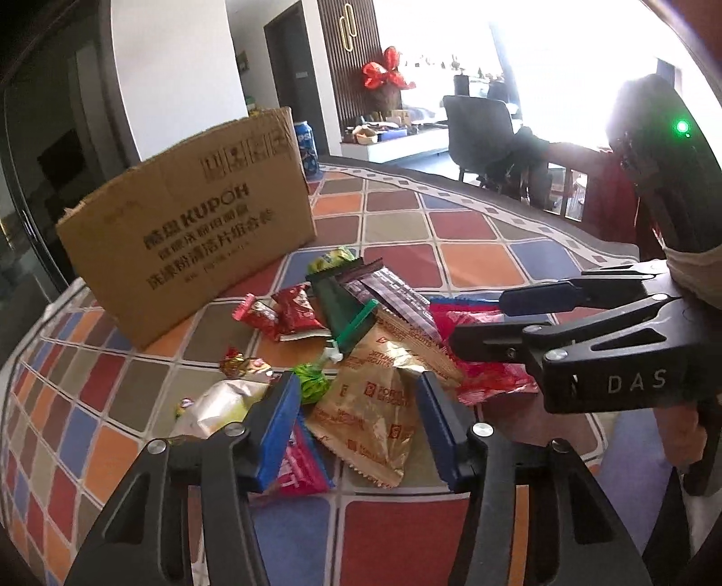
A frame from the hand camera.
So how far away from us is the open cardboard box at (190, 239) in this picture? I need it in inches. 8 in.
Check: the tan biscuit packet at (370, 406) nearer than 9.2 in to camera? Yep.
Checking: how far is the surface at (233, 115) from my camera right now? I need it in inches. 42 in.
Please determine whether the surface at (217, 389) is closer to the camera than the surface at (389, 88). Yep.
What's the range from the camera to the surface at (144, 223)? I need it in inches. 6 in.
